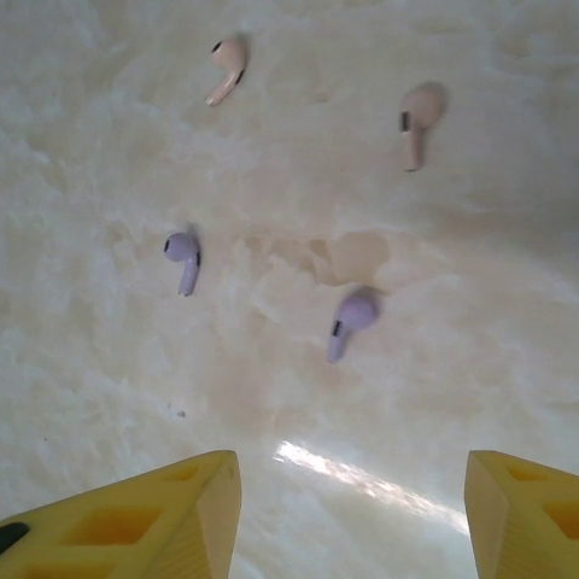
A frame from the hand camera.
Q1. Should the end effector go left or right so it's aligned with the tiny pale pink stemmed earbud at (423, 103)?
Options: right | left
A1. right

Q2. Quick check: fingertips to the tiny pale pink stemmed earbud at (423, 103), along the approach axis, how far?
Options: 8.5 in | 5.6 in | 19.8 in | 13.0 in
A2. 5.6 in

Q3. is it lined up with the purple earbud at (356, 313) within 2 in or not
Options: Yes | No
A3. Yes

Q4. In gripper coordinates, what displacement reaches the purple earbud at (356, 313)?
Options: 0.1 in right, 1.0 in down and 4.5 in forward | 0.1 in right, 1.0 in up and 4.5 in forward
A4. 0.1 in right, 1.0 in down and 4.5 in forward

